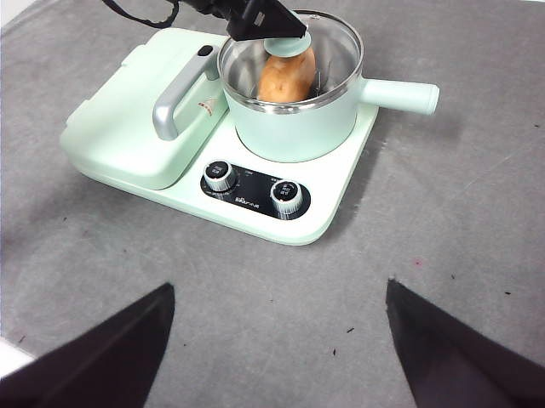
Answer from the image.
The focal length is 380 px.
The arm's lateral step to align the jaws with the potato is 0.3 in right.
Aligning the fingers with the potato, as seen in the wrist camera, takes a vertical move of 2.0 in up.
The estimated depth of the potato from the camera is 16.7 in.
